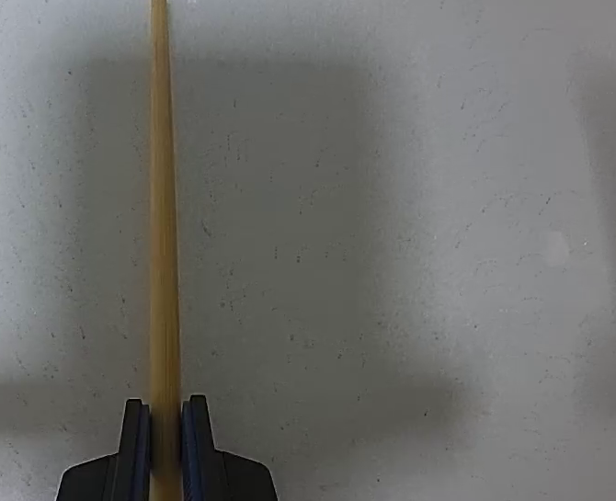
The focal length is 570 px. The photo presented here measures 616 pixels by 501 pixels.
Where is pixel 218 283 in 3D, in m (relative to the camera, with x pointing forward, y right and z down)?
(0.143, -0.023, 0.008)

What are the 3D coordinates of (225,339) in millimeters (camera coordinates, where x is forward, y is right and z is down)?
(140, -20, 22)

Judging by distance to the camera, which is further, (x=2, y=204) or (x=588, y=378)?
(x=588, y=378)

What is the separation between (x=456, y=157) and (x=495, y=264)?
1.35 inches

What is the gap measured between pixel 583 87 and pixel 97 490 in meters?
0.213

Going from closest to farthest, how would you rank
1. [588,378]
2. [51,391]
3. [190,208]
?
[51,391]
[190,208]
[588,378]

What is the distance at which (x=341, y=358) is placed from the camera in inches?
5.82

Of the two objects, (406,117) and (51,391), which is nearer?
(51,391)

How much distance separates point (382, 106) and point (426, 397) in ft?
0.280

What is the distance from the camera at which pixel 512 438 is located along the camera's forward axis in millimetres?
157

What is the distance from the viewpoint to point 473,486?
0.150 metres

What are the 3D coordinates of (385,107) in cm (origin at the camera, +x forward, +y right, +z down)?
(17.0, 2.5, -4.3)

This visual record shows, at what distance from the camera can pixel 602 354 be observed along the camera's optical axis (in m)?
0.173

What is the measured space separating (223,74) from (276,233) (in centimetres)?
4.9

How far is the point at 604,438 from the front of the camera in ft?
0.549

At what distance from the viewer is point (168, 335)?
0.436ft

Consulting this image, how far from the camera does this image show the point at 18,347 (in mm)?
126

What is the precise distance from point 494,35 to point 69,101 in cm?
14.9

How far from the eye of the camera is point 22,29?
0.145 meters

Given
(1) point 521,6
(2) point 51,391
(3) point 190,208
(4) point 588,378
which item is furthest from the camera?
(1) point 521,6

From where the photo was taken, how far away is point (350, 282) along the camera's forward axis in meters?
0.153

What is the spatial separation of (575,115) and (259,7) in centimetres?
12.1
